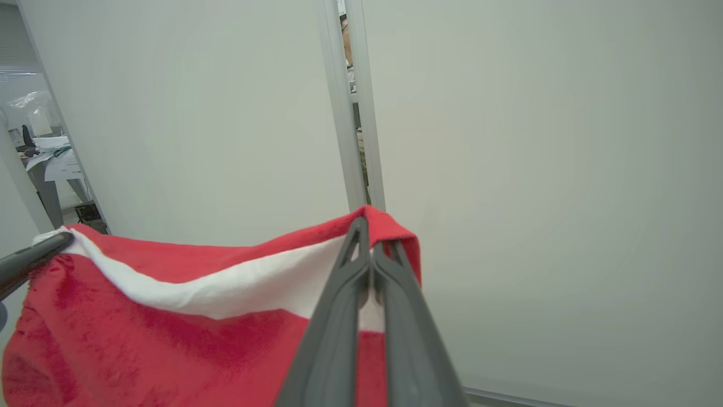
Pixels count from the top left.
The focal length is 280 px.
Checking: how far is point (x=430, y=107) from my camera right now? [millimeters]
I'd estimate 485 mm.
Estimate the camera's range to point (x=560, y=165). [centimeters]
About 44.5 cm.
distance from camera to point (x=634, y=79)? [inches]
14.7 in or so.
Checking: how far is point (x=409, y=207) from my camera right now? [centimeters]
55.9 cm from the camera.
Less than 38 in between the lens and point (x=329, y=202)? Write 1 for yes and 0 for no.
1
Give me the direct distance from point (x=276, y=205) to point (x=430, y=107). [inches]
About 16.6 in, straight-line.
